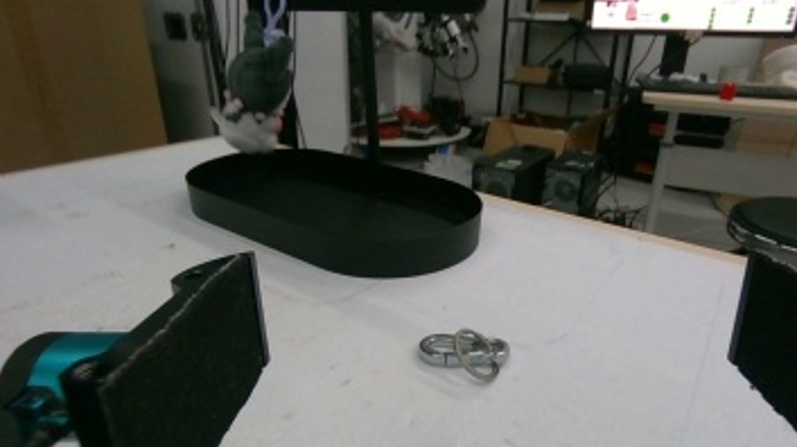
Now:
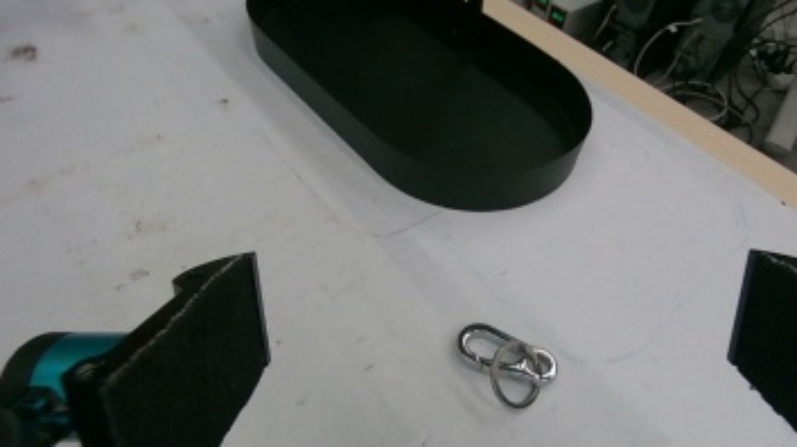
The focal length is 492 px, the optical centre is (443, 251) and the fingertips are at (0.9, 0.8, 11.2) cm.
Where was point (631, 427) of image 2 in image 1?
[583, 377]
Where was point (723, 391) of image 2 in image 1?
[644, 343]
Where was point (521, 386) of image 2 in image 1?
[483, 369]
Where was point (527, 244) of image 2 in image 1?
[457, 289]
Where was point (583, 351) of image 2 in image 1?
[526, 339]
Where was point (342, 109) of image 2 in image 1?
[283, 224]
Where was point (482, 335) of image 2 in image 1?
[440, 340]
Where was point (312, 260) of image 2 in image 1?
[276, 326]
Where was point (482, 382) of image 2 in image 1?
[449, 373]
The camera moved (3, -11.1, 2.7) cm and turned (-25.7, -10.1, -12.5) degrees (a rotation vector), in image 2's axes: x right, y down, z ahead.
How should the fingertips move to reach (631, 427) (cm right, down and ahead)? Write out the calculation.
Match in image 1: (583, 377)
Lens distortion: small
Without the rotation = (583, 377) rotated by (25.7, 10.1, 12.5) degrees = (670, 193)
Shift in y = 193 - 427 = -234 px
Pixels from centre = 193 - 251 = -58 px
Depth = (focal length * move down - pixels from centre * move ahead) / shift = (492 * (-11.1) - (-58) * 2.7) / (-234) = (-5461.2 - (-156.6)) / (-234) = -5304.6 / (-234) = 22.7 cm
Right of the camera = (x - centre x) * depth / focal length = (631 - 443) * 22.7 / 492 = 8.7 cm
Down from the camera = (y - centre y) * depth / focal length = (427 - 251) * 22.7 / 492 = 8.1 cm
From the fingertips = (right, down, depth) - fingertips = (8.7, 8.1, 22.7) - (0.9, 0.8, 11.2) = (7.8, 7.3, 11.5) cm
If I closed now, would that point be between the fingertips? no
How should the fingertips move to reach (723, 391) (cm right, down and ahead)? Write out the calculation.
Match in image 1: (644, 343)
Lens distortion: small
Without the rotation = (644, 343) rotated by (25.7, 10.1, 12.5) degrees = (751, 174)
Shift in y = 174 - 391 = -217 px
Pixels from centre = 174 - 251 = -77 px
Depth = (focal length * move down - pixels from centre * move ahead) / shift = (492 * (-11.1) - (-77) * 2.7) / (-217) = (-5461.2 - (-207.9)) / (-217) = -5253.3 / (-217) = 24.2 cm
Right of the camera: about 13.9 cm
Down from the camera: about 7.0 cm
From the fingertips = (right, down, depth) - fingertips = (13.9, 7.0, 24.2) - (0.9, 0.8, 11.2) = (13.0, 6.2, 13.0) cm
If I closed now, would that point be between the fingertips? no
